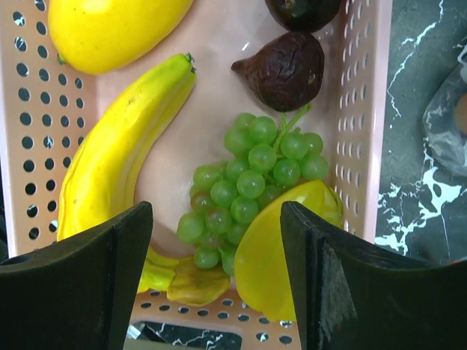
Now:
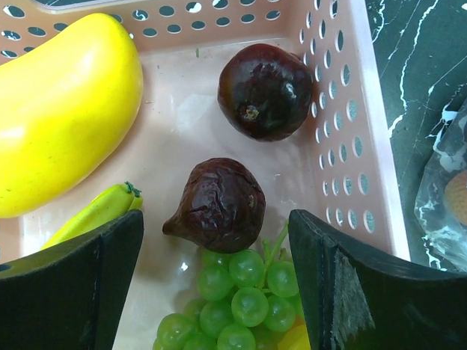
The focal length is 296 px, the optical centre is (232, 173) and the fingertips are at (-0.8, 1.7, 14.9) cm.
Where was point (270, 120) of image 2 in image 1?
[304, 10]
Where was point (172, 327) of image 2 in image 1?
[205, 172]
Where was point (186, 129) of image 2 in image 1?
[233, 18]
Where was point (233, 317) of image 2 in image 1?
[249, 166]
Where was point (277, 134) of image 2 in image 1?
[309, 26]
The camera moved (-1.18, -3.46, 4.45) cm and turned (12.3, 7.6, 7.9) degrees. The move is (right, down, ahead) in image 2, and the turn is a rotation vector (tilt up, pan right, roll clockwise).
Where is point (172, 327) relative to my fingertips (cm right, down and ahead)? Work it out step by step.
Same point in image 1: (205, 172)
Lens distortion: small
Corrected for the turn = (205, 172) rotated by (-12.3, -7.6, -7.9) degrees = (168, 244)
Shift in y = 244 - 327 = -83 px
Pixels from centre = 244 - 173 = 71 px
Depth = (focal length * move down - pixels from centre * move ahead) / shift = (296 * (-3.46) - 71 * 4.45) / (-83) = (-1024.16 - 315.95) / (-83) = -1340.11 / (-83) = 16.1 cm
Right of the camera = (x - centre x) * depth / focal length = (172 - 232) * 16.1 / 296 = -3.3 cm
Down from the camera = (y - centre y) * depth / focal length = (327 - 173) * 16.1 / 296 = 8.4 cm
Offset = (right, down, depth) - fingertips = (-3.3, 8.4, 16.1) - (-0.8, 1.7, 14.9) = (-2.5, 6.7, 1.2) cm
Between the fingers? no
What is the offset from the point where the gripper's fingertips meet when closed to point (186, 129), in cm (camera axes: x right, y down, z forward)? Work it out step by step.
Same point in image 1: (233, 18)
Lens distortion: small
Corrected for the turn = (233, 18) rotated by (-12.3, -7.6, -7.9) degrees = (179, 94)
Shift in y = 94 - 129 = -35 px
Pixels from centre = 94 - 173 = -79 px
Depth = (focal length * move down - pixels from centre * move ahead) / shift = (296 * (-3.46) - (-79) * 4.45) / (-35) = (-1024.16 - (-351.55)) / (-35) = -672.61 / (-35) = 19.2 cm
Right of the camera = (x - centre x) * depth / focal length = (186 - 232) * 19.2 / 296 = -3.0 cm
Down from the camera = (y - centre y) * depth / focal length = (129 - 173) * 19.2 / 296 = -2.9 cm
Offset = (right, down, depth) - fingertips = (-3.0, -2.9, 19.2) - (-0.8, 1.7, 14.9) = (-2.2, -4.6, 4.3) cm
Between the fingers? no
